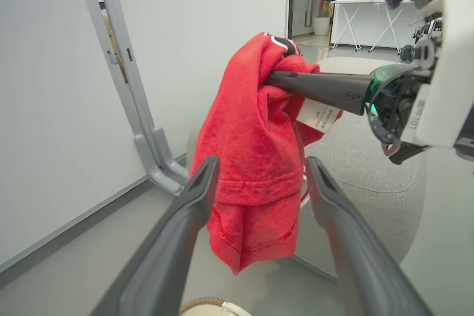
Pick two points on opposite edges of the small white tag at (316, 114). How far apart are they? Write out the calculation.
Physical size ≈ 2.6 cm
Opposite edges: (301, 107), (333, 122)
Size in the image = sqrt((333 - 301)^2 + (122 - 107)^2) = 35 px
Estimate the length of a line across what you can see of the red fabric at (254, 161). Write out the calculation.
Physical size ≈ 18.4 cm
Opposite edges: (229, 266), (282, 45)
Size in the image = sqrt((282 - 229)^2 + (266 - 45)^2) = 227 px
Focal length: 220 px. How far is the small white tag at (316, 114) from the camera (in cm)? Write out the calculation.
Depth = focal length * physical size / size in the image = 220 * 2.6 / 35 = 16.3 cm
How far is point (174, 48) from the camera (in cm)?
73.9
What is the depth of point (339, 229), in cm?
7.2
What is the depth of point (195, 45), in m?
0.808
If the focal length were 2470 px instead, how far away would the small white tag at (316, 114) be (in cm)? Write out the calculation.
Depth = focal length * physical size / size in the image = 2470 * 2.6 / 35 = 183.5 cm
